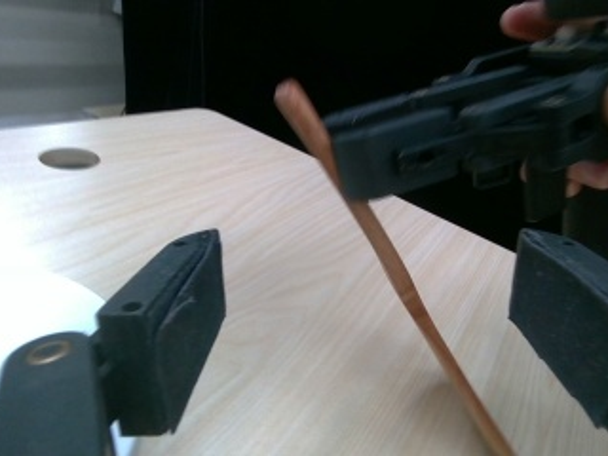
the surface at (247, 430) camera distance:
8.1 in.
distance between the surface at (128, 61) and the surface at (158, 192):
40.5 in.
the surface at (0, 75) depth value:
51.6 in.
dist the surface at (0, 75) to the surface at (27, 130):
45.1 in.
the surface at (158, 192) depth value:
15.2 in.
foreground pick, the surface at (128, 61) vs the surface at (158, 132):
The surface at (158, 132).
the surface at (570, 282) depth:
2.9 in.
